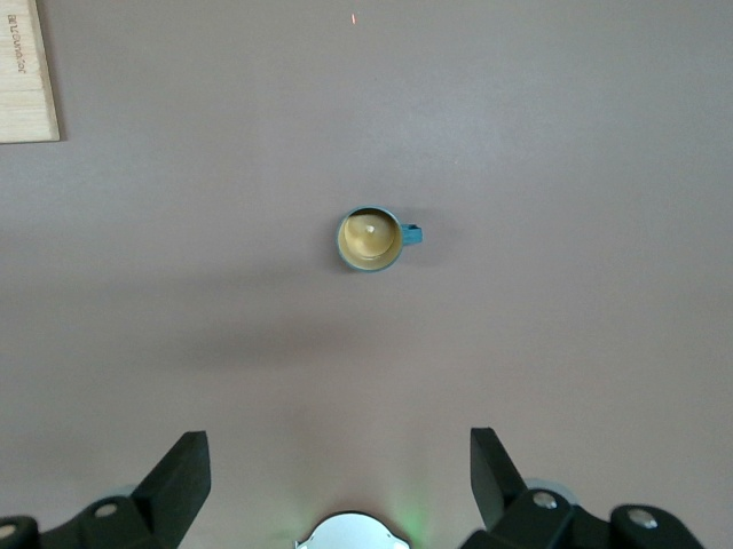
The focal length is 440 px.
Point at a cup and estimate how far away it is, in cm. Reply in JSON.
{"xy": [372, 237], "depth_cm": 62.1}
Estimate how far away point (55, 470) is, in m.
0.716
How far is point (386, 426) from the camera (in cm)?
68.6
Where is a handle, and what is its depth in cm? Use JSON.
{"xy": [410, 231], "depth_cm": 59.5}
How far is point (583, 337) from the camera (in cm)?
65.0
